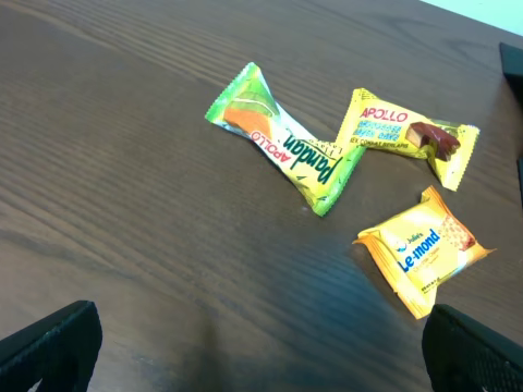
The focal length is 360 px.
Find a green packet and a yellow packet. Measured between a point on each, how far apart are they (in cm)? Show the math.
Green packet: at (316, 162), depth ≈ 24.0 cm
Yellow packet: at (423, 245), depth ≈ 21.9 cm
Offset across the image ≈ 8.3 cm
Depth offset = 24.0 - 21.9 = 2.1 cm
Total distance = √(offset across the image² + depth offset²) = √(8.3² + 2.1²) = 8.6 cm
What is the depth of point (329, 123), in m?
0.313
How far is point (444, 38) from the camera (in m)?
0.450
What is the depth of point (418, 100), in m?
0.356
